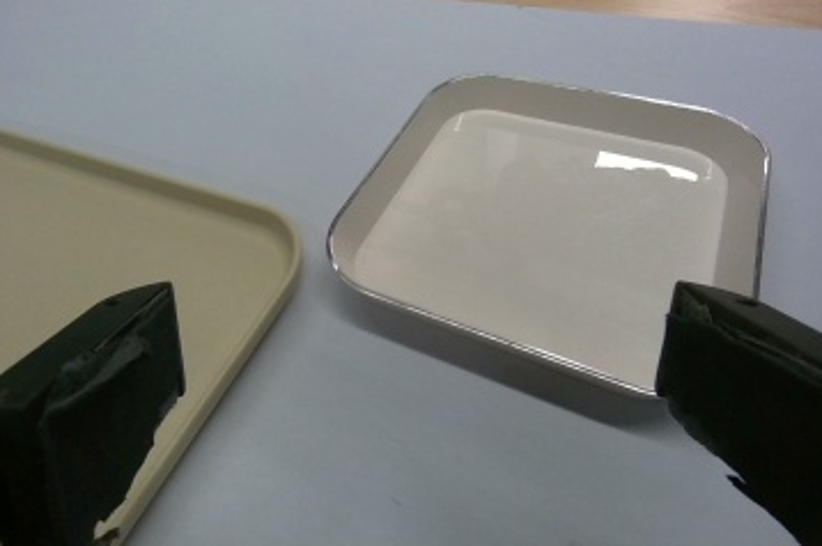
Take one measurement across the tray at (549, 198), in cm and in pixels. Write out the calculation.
Physical span ≈ 15.5 cm
Edge pixels: (388, 147), (755, 285)
Span in the image = √((755 − 388)² + (285 − 147)²) = 392 px
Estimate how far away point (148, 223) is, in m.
0.245
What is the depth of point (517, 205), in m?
0.226
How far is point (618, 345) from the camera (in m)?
0.180
